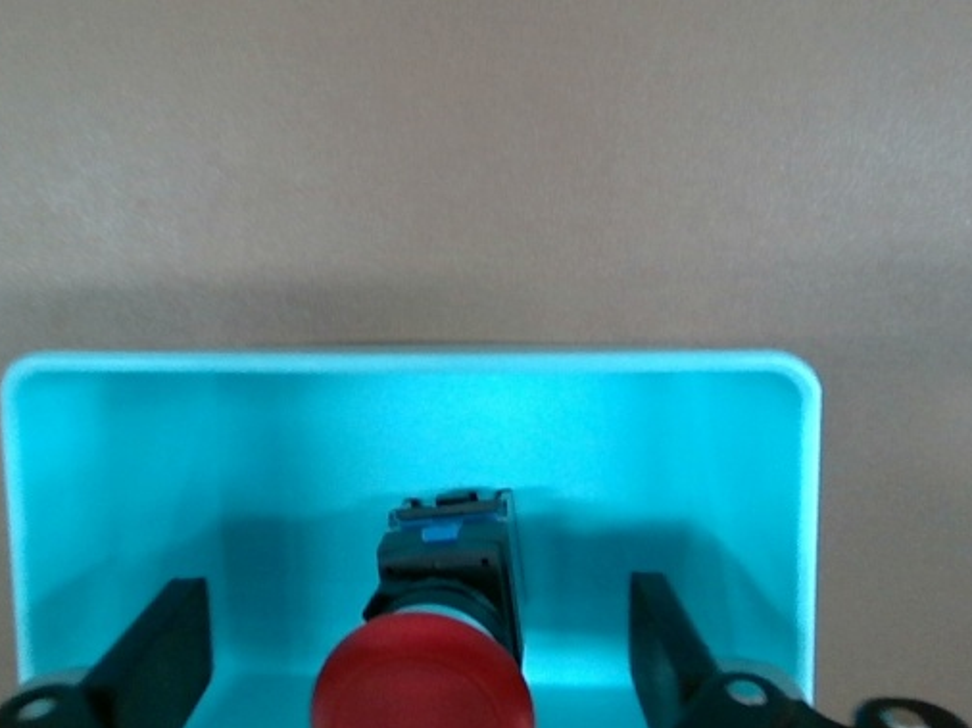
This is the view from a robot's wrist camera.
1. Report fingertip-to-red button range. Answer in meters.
0.044 metres
